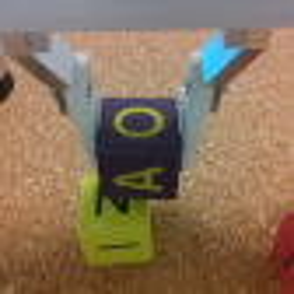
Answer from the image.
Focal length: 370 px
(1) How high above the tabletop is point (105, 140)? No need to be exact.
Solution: 61 millimetres
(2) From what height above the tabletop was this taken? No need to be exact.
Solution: 177 millimetres
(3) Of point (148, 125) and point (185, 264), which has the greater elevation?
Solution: Point (148, 125)
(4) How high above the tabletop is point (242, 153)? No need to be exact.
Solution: 0 millimetres
